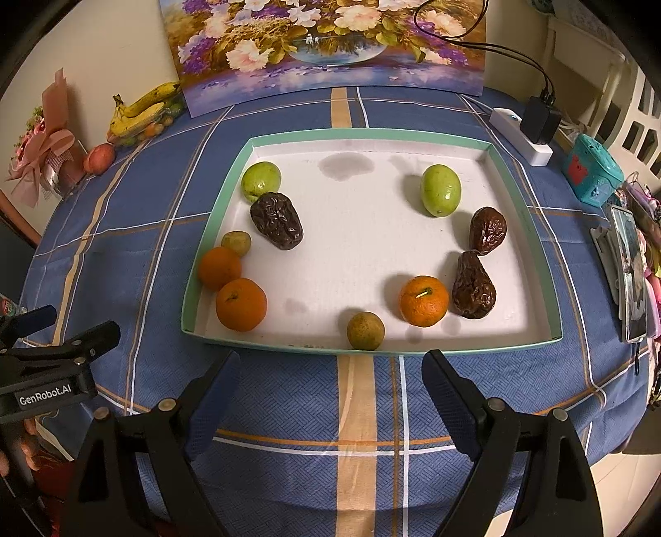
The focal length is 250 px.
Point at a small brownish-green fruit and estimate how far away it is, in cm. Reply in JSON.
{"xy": [366, 331], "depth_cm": 15.8}
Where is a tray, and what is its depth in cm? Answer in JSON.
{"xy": [352, 183], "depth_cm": 24.2}
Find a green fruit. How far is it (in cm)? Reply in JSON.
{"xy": [439, 185], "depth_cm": 18.9}
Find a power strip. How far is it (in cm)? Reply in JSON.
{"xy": [503, 120], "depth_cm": 26.1}
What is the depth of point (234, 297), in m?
0.17
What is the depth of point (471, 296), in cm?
15.3
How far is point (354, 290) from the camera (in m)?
0.19
